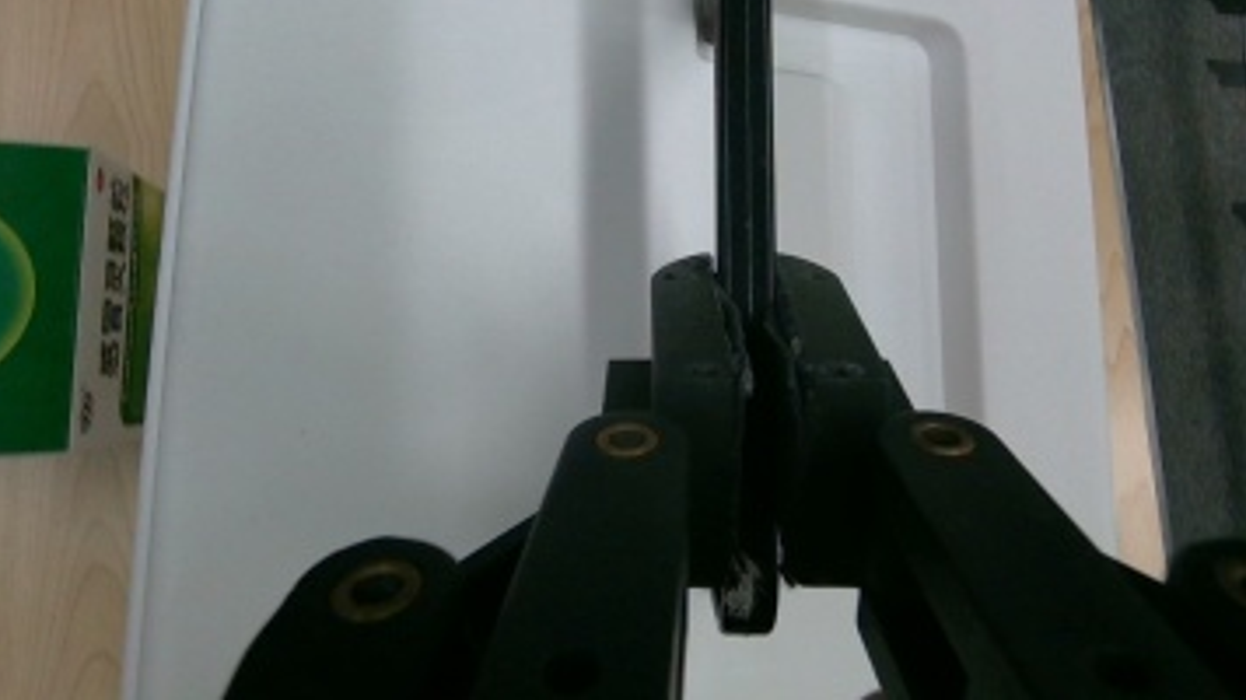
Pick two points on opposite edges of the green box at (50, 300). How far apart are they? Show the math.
Actual span ≈ 8.2 cm
Edge pixels: (50, 148), (50, 449)
Apparent span = 449 - 148 = 301 px
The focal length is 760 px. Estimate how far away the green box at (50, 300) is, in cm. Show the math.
Distance = focal length · actual span / apparent span = 760 · 8.2 / 301 = 20.7 cm
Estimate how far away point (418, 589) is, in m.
0.06
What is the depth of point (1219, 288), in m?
1.25
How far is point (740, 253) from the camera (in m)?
0.10
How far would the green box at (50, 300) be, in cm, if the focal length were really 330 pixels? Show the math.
Distance = focal length · actual span / apparent span = 330 · 8.2 / 301 = 9.0 cm
